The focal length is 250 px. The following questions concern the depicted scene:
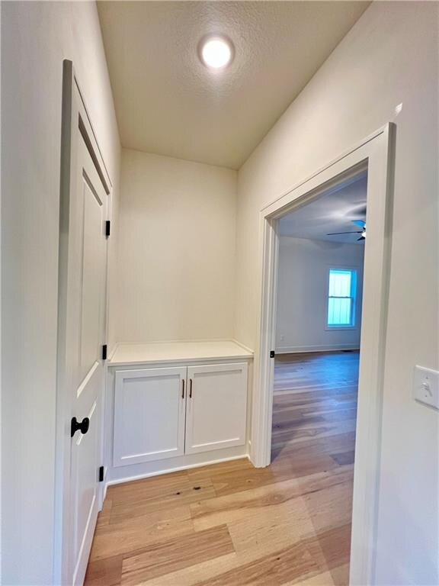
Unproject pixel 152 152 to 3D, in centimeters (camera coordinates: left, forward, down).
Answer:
(62, 227, -129)

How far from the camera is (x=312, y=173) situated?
1.37m

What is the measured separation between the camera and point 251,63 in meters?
1.34

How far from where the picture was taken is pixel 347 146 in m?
1.14

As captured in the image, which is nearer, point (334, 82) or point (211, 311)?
point (334, 82)

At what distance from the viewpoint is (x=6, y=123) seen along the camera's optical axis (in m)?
0.44

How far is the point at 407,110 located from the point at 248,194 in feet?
4.84

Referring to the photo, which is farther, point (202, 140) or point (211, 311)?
point (211, 311)

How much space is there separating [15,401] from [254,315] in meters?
1.71

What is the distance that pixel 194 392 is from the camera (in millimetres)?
1960

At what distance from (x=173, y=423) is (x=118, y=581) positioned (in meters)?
0.83

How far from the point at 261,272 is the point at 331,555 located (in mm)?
1723

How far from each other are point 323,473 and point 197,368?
4.34ft

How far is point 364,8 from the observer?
3.49ft

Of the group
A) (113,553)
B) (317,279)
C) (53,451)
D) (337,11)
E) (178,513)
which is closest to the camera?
(53,451)

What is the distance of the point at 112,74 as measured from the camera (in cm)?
145

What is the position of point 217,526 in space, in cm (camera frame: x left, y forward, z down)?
(1, 148, 141)

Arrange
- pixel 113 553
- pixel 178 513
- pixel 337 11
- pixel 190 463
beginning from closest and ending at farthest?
1. pixel 337 11
2. pixel 113 553
3. pixel 178 513
4. pixel 190 463

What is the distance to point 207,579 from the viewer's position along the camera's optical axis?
120 centimetres

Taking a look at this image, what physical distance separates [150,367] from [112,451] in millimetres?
655

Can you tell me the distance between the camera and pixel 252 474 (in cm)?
192

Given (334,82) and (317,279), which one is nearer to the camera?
(334,82)

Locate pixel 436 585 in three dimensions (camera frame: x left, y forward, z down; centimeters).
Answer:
(-68, 77, 92)
